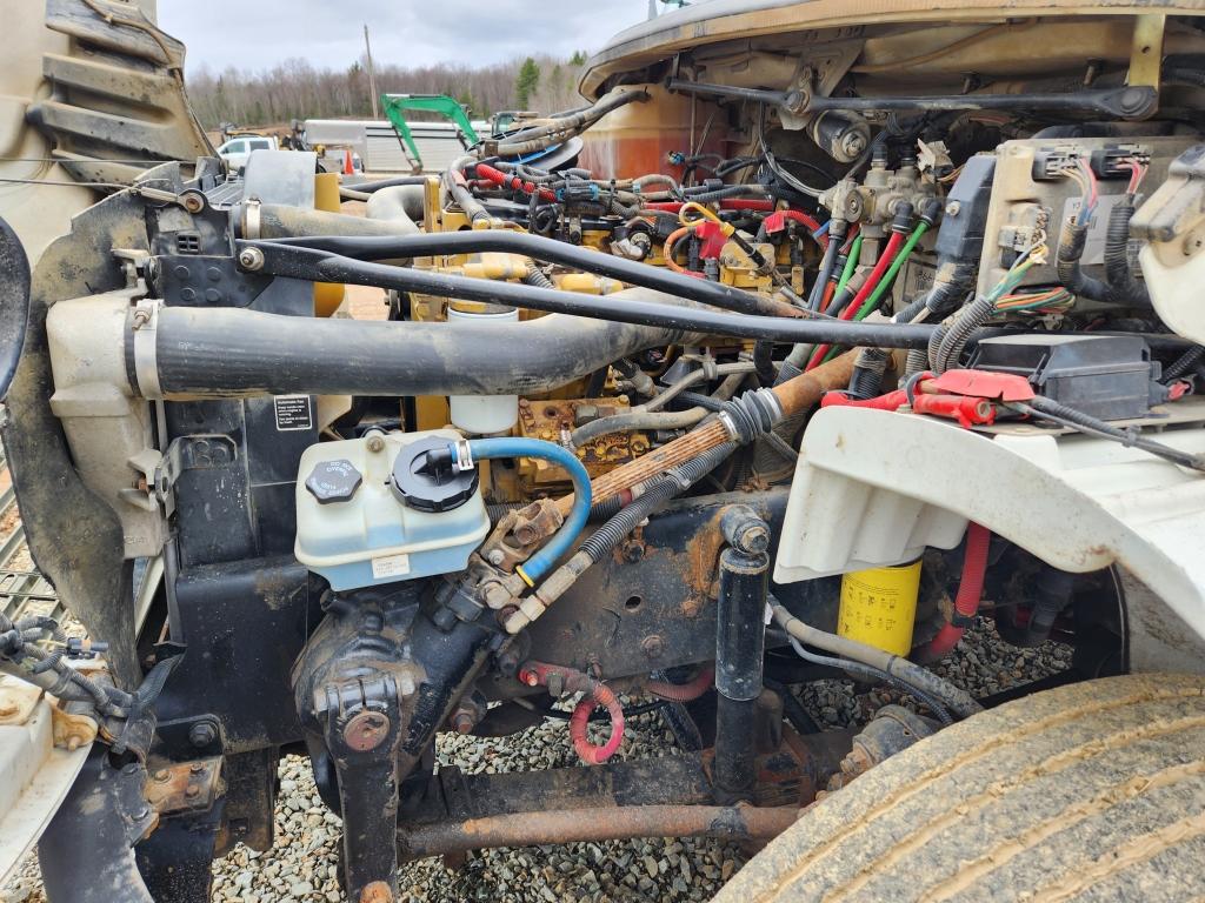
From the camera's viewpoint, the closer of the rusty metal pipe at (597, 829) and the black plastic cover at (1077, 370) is the black plastic cover.
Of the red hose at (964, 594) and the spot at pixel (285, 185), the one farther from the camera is the spot at pixel (285, 185).
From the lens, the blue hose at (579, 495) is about one hundred eighty-five centimetres away.
